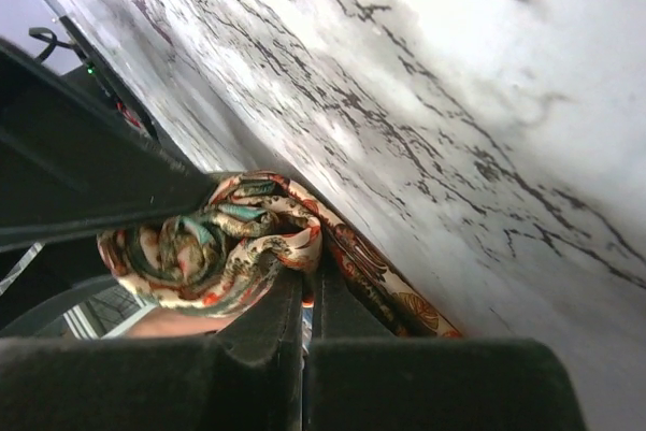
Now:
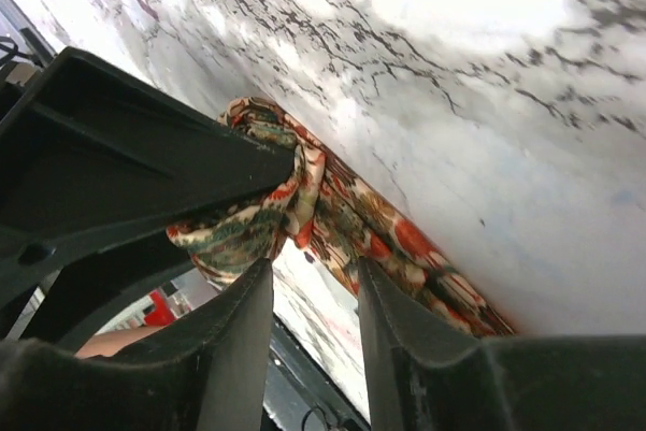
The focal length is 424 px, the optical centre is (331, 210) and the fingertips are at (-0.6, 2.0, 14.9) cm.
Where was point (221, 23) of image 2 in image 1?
[246, 72]
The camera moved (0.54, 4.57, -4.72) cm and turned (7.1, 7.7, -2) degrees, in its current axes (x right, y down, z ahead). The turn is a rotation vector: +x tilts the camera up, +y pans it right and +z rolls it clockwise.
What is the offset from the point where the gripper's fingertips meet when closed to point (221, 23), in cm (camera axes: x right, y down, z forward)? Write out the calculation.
Same point in image 1: (246, 72)
Lens distortion: small
Corrected for the turn = (246, 72) rotated by (-7.1, -7.7, 2) degrees = (193, 121)
Parallax in y = 121 - 23 = 98 px
Pixels from centre = 121 - 210 = -89 px
Depth = (focal length * move down - pixels from centre * move ahead) / parallax = (424 * 4.57 - (-89) * (-4.72)) / 98 = (1937.68 - 420.08) / 98 = 1517.6 / 98 = 15.5 cm
Right of the camera = (x - centre x) * depth / focal length = (221 - 331) * 15.5 / 424 = -4.0 cm
Down from the camera = (y - centre y) * depth / focal length = (23 - 210) * 15.5 / 424 = -6.8 cm
Offset = (right, down, depth) - fingertips = (-4.0, -6.8, 15.5) - (-0.6, 2.0, 14.9) = (-3.4, -8.8, 0.6) cm
Would the fingertips close on that exact spot? no
